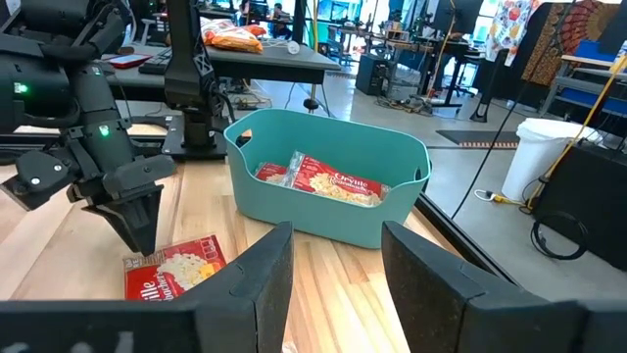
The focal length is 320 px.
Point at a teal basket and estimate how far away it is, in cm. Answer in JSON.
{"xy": [375, 153], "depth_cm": 53.4}
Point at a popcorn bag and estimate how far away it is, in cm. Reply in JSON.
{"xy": [164, 274], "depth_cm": 34.8}
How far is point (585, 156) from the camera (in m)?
1.777
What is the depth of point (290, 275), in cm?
9.7
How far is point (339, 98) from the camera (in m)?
4.280
